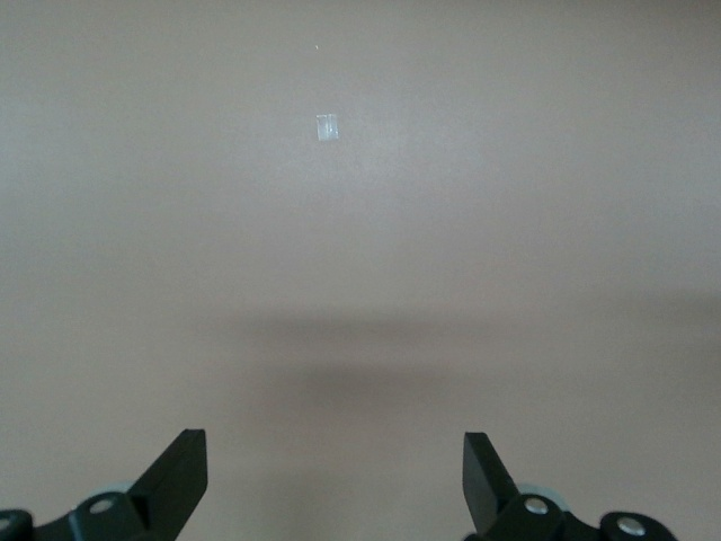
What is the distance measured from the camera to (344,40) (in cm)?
51.8

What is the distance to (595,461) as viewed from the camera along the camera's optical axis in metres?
0.586

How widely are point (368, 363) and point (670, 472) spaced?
1.442 ft

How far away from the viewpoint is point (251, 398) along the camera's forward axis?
58.0 centimetres

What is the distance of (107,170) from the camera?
1.775 feet

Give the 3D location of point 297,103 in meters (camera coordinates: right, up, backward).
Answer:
(-0.080, 0.208, -0.526)

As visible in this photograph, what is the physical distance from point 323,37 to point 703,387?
66.1 centimetres

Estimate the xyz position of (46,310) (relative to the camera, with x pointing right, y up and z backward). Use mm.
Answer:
(-416, -46, -567)

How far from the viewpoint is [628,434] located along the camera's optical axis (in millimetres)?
584

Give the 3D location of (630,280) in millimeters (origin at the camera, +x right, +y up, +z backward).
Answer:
(341, -6, -556)

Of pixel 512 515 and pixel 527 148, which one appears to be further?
pixel 527 148

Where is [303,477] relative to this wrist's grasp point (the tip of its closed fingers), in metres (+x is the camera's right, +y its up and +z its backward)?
(-0.072, -0.214, -0.430)

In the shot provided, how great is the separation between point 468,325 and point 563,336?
0.414ft

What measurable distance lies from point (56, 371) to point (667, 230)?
81.5 cm

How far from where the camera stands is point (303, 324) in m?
0.568

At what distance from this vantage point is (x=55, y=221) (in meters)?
0.551

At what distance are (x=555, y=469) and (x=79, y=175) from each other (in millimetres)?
729

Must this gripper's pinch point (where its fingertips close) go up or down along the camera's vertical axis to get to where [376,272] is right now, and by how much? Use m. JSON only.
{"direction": "up", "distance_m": 0.066}

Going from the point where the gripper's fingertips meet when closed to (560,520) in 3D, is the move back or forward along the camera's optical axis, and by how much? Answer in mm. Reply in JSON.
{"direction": "back", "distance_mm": 65}

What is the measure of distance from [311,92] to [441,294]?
295mm

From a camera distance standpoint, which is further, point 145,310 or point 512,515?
point 145,310

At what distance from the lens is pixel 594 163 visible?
1.759ft

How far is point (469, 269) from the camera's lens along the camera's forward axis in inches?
21.91

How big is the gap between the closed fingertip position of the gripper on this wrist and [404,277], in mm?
403
